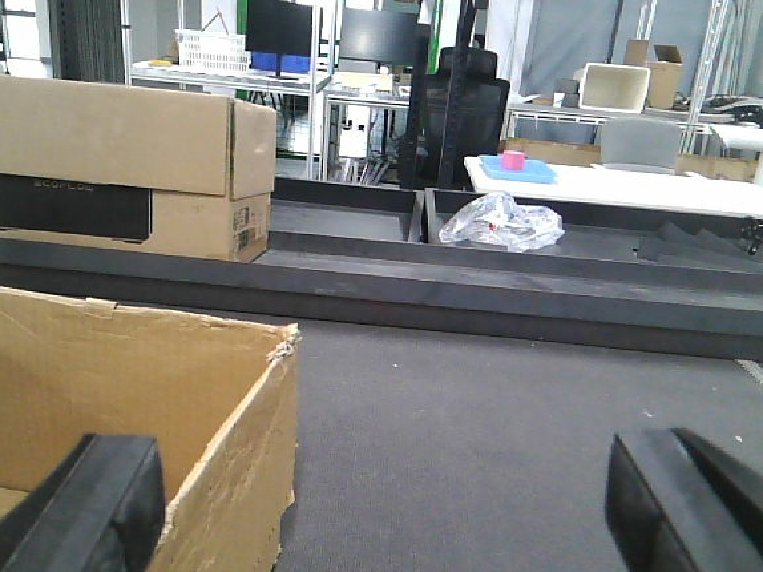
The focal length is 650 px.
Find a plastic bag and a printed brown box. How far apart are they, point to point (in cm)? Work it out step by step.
Plastic bag: pixel (501, 221), depth ≈ 164.5 cm
Printed brown box: pixel (104, 160), depth ≈ 89.4 cm
Difference in the image plane ≈ 67.8 cm
Depth difference = 164.5 − 89.4 = 75.1 cm
Distance = √(difference in the image plane² + depth difference²) = √(67.8² + 75.1²) = 101.2 cm
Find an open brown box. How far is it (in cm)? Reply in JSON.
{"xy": [117, 386], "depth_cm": 50.4}
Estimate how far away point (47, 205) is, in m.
0.929
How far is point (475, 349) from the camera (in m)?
0.900
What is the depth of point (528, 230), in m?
1.606
